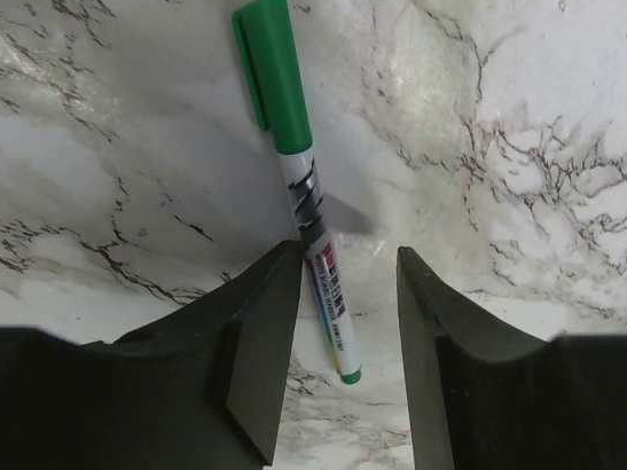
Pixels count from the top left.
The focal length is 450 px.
The green cap @ [261, 23], length end to end? Give it in centimetres.
4 centimeters

